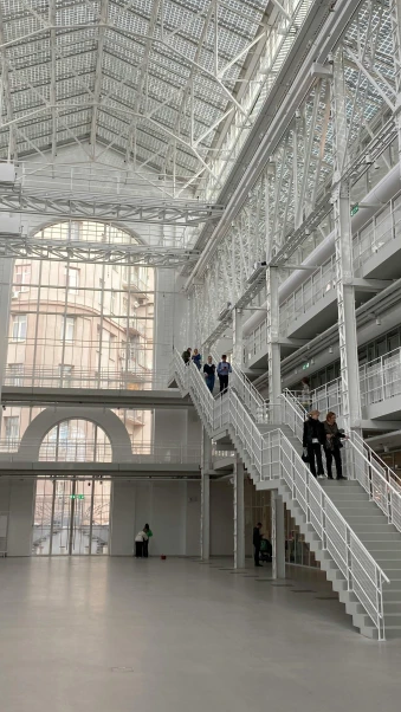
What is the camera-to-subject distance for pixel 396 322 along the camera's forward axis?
70.6ft

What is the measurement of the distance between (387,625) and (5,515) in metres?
28.9

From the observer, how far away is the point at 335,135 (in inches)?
803

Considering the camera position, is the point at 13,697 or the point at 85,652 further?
the point at 85,652

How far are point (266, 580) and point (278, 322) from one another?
9062 millimetres

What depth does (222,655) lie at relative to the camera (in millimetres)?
10296

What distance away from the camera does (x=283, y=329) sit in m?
30.5

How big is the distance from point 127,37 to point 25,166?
11703 millimetres

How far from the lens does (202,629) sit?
12659 mm

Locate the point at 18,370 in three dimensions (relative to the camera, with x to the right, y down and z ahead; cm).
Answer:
(-1036, 83, 4171)

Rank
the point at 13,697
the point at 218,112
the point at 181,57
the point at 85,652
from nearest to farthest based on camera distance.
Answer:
the point at 13,697
the point at 85,652
the point at 181,57
the point at 218,112

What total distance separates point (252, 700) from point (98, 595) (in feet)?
35.4

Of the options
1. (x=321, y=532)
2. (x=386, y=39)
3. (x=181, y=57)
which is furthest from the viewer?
(x=181, y=57)

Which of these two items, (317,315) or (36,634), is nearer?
(36,634)

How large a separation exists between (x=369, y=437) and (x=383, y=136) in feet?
29.3

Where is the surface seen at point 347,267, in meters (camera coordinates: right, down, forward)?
(3.99, -2.40, 19.83)

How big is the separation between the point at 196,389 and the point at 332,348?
740cm

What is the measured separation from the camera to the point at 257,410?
27063 mm

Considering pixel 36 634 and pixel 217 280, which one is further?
pixel 217 280

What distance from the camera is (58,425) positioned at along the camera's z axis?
4039cm

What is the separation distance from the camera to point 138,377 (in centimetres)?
4291

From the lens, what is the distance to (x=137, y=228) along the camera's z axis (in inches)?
1752

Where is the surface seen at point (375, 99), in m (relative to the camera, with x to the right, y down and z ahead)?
(6.49, -9.48, 26.73)
